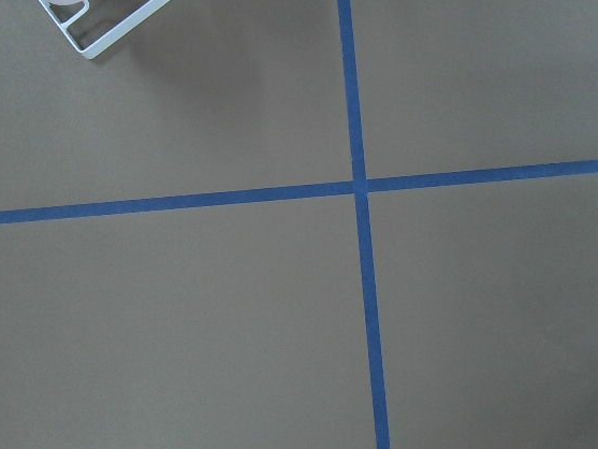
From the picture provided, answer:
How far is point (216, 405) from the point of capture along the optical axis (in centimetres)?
37.9

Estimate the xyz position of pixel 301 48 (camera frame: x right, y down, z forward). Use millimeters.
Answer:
(2, -137, 389)

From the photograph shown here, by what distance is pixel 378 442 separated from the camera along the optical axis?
1.216 feet

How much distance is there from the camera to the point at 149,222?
0.389m

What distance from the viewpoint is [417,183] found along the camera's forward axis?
379mm

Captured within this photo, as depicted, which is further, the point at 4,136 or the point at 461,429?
the point at 4,136

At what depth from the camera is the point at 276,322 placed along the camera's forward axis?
37.9cm

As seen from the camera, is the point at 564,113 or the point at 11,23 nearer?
the point at 564,113

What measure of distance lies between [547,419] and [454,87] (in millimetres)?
257

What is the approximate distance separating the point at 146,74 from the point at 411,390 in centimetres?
31.7

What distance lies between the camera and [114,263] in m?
0.389

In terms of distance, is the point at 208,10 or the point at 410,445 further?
the point at 208,10

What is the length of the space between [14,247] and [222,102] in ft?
0.654

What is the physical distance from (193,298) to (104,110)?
16.4 cm

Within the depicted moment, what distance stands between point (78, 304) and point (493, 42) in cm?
37.8

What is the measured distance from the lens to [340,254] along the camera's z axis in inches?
14.94

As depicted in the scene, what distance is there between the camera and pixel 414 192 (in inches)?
14.91

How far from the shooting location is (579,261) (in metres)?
0.369

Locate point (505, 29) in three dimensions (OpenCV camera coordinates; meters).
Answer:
(0.158, -0.150, 0.382)

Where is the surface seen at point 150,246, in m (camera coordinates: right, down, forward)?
(-0.115, 0.017, 0.388)

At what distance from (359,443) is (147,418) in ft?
0.529
